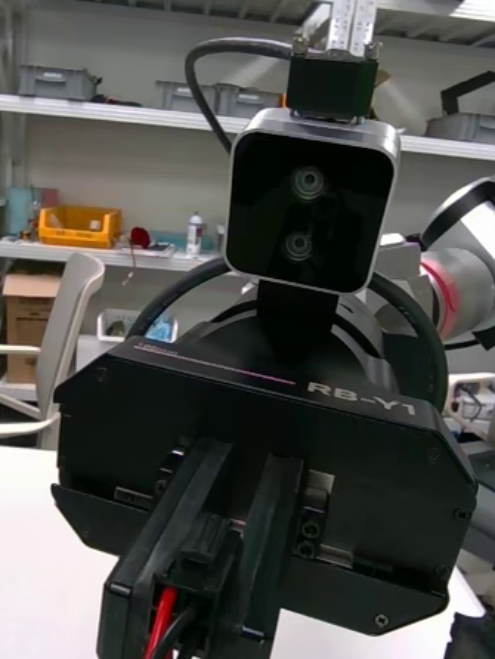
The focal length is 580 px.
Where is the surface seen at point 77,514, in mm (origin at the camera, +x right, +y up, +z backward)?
(-52, -57, -169)

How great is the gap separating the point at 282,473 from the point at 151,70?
113.68 inches

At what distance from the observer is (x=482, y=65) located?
9.367ft

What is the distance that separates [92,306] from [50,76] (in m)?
1.020

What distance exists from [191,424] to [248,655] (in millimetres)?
68

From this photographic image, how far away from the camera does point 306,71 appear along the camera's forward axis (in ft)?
0.558

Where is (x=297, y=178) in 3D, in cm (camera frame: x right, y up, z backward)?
(1.4, 4.3, -17.0)

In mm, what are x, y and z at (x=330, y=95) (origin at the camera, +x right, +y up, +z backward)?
(23, 65, -170)

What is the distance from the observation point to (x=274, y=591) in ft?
0.343

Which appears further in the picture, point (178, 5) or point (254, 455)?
point (178, 5)

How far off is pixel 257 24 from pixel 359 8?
1.674ft

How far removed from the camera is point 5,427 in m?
1.071

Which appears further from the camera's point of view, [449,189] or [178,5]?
[449,189]

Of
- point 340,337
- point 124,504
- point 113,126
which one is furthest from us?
point 113,126

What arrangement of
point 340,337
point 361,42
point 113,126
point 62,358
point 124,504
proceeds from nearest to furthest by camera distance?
point 124,504
point 340,337
point 62,358
point 361,42
point 113,126

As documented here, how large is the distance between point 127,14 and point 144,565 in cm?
299.1

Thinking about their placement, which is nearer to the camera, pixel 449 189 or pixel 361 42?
pixel 361 42

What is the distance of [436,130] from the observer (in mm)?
2720

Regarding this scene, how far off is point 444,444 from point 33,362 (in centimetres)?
259.3

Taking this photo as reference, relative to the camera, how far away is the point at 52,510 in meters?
0.771

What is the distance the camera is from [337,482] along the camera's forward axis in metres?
0.148

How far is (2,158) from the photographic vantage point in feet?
8.204

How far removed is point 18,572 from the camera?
639 mm
